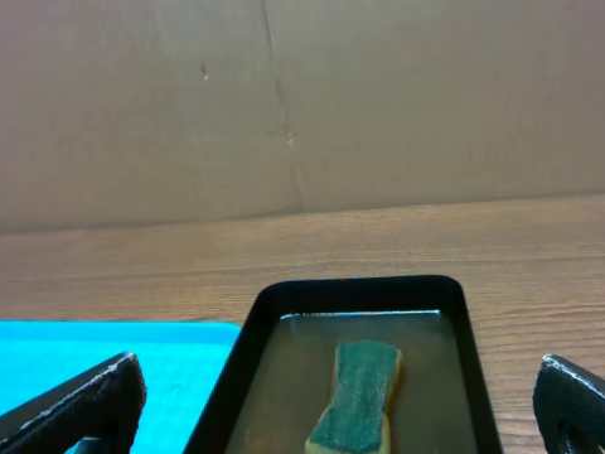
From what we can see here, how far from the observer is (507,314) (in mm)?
365

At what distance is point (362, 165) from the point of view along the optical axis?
60.5 cm

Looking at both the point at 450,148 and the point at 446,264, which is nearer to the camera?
the point at 446,264

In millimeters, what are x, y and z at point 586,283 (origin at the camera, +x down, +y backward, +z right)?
(56, -384, 284)

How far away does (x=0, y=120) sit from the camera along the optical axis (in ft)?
2.26

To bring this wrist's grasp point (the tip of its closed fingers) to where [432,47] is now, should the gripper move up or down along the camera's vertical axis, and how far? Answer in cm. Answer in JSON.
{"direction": "up", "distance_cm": 26.6}

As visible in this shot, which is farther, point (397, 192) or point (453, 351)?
point (397, 192)

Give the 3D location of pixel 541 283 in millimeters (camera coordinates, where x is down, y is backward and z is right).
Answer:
(57, -397, 244)

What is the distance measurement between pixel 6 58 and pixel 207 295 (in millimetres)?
484

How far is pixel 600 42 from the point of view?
0.47 m

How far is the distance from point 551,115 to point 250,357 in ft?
1.60

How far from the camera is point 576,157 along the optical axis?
536mm

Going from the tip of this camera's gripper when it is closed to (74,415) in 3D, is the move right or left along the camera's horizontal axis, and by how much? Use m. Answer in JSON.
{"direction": "left", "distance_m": 0.048}

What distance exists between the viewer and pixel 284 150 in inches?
24.32

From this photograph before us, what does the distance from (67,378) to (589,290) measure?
1.649ft

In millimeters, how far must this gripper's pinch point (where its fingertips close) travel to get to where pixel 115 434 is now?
48

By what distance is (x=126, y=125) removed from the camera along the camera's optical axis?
0.65 metres

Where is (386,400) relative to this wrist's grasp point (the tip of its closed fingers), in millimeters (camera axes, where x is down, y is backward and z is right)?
(84, -181, 50)

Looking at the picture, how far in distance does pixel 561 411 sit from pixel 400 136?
0.53m

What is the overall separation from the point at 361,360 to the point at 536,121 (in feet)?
1.40

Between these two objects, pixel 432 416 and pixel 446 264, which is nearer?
pixel 432 416

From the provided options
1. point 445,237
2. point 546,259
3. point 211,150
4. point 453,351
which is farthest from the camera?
point 211,150

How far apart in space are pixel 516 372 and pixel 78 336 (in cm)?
42.8

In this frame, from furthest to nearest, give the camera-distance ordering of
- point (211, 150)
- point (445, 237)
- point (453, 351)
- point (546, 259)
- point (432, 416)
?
1. point (211, 150)
2. point (445, 237)
3. point (546, 259)
4. point (453, 351)
5. point (432, 416)

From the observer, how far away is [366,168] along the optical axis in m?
0.61

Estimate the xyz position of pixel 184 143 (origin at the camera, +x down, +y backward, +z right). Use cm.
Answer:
(-12.9, -64.3, -17.9)

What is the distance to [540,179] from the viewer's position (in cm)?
56.1
